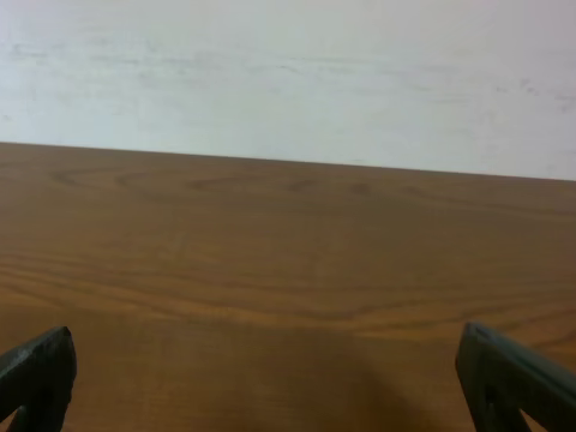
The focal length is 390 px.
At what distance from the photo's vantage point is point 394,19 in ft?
1.656

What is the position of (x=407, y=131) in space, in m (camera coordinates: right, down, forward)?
(0.173, -0.123, 0.578)

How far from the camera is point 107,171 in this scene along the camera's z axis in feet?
1.770

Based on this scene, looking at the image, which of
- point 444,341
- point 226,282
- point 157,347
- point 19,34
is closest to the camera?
point 157,347

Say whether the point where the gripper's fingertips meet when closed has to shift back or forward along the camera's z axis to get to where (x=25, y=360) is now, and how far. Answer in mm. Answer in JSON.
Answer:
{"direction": "back", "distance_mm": 21}

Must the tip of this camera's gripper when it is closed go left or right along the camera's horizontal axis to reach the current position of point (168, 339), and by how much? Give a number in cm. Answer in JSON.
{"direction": "left", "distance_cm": 8.8}

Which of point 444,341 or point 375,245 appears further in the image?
point 375,245

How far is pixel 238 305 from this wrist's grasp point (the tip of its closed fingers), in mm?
249

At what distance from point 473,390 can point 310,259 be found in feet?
1.019

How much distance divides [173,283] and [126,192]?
7.63 inches

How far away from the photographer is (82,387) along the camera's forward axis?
25.8 cm

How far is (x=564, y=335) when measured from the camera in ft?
1.122

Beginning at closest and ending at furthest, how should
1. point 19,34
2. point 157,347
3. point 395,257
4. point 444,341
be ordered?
point 157,347
point 444,341
point 395,257
point 19,34

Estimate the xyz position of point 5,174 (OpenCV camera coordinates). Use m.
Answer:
(-0.388, -0.057, 0.506)

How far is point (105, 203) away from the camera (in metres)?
0.462

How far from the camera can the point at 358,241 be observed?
43.7 centimetres

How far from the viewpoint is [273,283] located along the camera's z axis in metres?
0.366

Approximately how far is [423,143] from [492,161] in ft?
0.364

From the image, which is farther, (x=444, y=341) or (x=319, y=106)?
(x=319, y=106)

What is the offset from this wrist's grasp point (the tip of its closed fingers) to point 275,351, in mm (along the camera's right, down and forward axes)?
(-4, 69, 205)

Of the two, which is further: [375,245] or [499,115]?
[499,115]

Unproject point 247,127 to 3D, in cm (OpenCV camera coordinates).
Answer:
(-6.1, -13.1, 57.6)

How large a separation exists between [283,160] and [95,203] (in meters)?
0.279

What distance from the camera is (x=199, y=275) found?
0.367 m

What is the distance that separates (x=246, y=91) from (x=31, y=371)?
1.700 ft

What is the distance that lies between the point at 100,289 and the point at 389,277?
0.891 feet

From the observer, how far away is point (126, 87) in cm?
54.9
